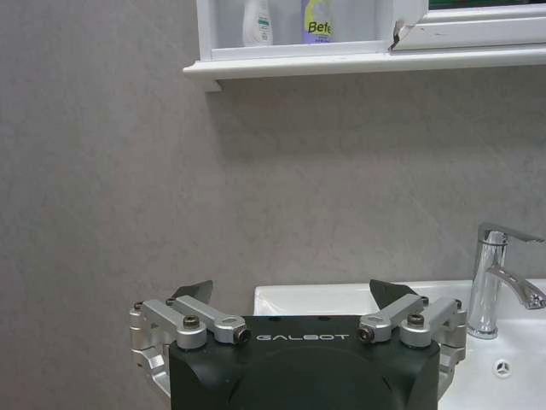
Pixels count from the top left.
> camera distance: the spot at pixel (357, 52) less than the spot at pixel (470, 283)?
Yes
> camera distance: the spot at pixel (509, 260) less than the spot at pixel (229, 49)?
No
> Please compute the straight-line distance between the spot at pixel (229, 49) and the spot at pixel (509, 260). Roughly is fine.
24 inches
